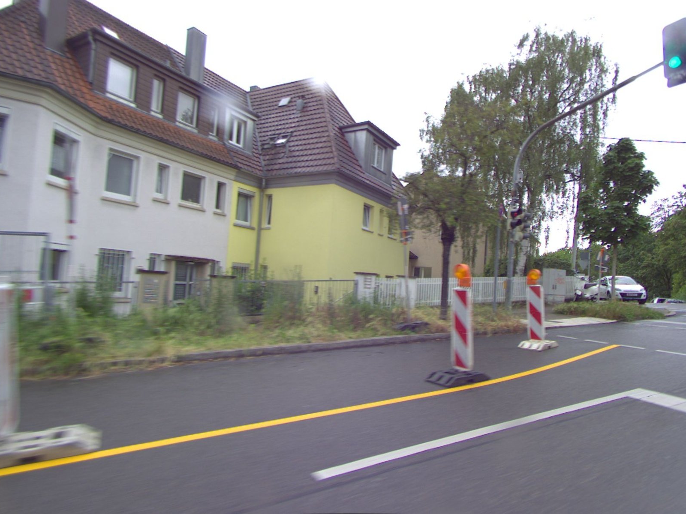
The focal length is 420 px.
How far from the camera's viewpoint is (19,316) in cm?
623

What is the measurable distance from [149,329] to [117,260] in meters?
7.31

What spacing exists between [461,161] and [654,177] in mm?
8631

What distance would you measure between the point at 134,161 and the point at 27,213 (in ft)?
13.2

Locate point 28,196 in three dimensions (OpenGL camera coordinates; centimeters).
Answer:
(-766, 141, -1049)

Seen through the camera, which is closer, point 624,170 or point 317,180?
point 624,170

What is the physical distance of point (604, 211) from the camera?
13479 millimetres

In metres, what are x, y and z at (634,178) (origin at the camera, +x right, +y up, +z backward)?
(9.86, 2.55, -14.04)

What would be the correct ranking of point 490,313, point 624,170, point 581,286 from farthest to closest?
1. point 581,286
2. point 624,170
3. point 490,313

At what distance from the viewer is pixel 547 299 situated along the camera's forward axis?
17521 mm

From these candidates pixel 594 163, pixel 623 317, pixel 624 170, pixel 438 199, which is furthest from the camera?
pixel 594 163

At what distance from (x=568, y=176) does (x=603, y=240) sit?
17.2ft

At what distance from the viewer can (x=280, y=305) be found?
30.6ft

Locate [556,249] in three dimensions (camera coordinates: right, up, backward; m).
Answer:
(11.84, 0.37, -23.16)

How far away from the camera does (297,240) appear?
1732cm

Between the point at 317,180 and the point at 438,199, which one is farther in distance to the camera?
the point at 317,180

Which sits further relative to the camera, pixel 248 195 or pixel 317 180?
pixel 248 195

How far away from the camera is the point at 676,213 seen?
33.4 meters

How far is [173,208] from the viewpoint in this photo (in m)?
15.0

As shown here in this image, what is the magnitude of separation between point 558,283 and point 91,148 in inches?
705

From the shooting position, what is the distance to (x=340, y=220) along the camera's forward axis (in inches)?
682

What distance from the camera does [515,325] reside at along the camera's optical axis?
10.1 metres

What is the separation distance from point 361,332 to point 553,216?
12.4 metres
